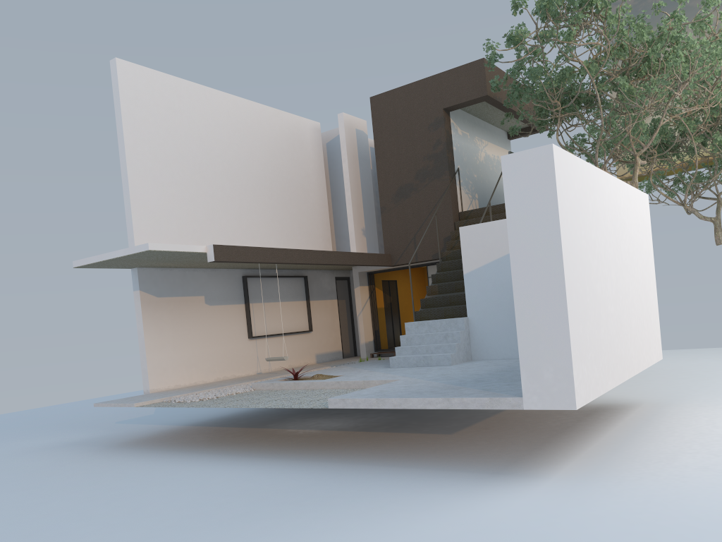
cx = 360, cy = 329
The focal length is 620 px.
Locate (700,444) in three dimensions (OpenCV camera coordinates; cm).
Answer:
(351, 118, 644)

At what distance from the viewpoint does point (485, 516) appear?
15.9 feet

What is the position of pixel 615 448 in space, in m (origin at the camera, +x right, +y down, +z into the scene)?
(2.70, 1.26, 6.61)

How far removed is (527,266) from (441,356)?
439cm

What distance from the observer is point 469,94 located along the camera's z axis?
1244 centimetres

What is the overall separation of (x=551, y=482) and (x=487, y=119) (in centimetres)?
1086

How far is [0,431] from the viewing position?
13092 mm

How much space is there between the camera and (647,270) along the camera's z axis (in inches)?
334

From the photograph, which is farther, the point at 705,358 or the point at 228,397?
the point at 705,358

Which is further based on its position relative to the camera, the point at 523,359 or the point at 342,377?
the point at 342,377

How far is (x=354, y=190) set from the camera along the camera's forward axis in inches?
582

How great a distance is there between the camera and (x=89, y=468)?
8.22 m

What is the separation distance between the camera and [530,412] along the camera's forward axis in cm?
927

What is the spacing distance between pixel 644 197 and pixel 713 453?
13.3 ft

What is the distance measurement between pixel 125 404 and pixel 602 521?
726 centimetres

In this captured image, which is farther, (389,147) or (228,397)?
(389,147)

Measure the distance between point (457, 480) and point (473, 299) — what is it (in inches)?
194

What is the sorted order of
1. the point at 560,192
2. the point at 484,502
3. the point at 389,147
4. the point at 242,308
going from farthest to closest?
the point at 389,147, the point at 242,308, the point at 560,192, the point at 484,502

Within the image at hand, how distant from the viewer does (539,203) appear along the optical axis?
5581mm

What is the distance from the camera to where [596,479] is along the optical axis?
5.55m

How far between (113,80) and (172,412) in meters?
6.71

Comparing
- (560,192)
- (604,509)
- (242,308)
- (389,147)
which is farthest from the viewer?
(389,147)

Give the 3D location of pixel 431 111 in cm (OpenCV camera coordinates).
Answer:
(147, -454, 1294)
